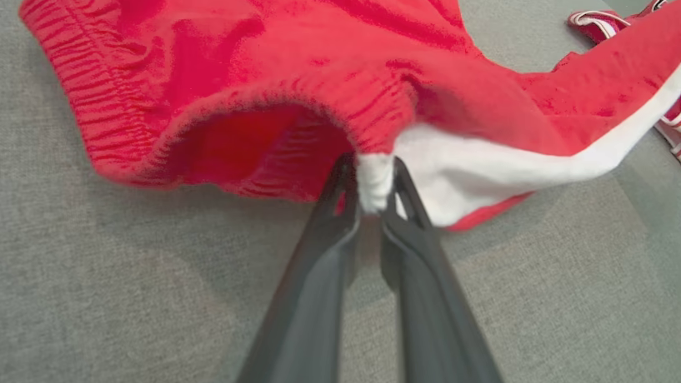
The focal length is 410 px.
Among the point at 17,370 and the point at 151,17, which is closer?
the point at 17,370

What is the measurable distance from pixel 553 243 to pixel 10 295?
0.236 metres

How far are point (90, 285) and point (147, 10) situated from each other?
118 millimetres

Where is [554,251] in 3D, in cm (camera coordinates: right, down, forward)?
(11.8, 3.3, 22.1)

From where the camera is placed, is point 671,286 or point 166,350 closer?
point 166,350

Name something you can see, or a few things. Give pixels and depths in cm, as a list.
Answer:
- waistband (74, 68): 14.5 cm

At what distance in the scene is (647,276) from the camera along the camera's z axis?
0.248 metres

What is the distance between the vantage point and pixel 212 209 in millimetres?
157

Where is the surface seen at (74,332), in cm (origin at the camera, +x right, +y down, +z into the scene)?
(-7.8, 4.2, 12.5)

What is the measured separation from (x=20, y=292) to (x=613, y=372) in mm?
255

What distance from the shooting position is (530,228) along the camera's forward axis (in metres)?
0.219

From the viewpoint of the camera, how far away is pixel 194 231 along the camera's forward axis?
151 mm

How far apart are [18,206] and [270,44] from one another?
4.72 inches

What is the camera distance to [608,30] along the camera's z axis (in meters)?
0.361

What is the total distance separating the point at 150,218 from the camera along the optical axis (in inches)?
5.80

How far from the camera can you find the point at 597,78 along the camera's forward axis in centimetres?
20.4

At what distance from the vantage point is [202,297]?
0.469 feet

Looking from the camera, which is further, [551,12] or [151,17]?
[551,12]
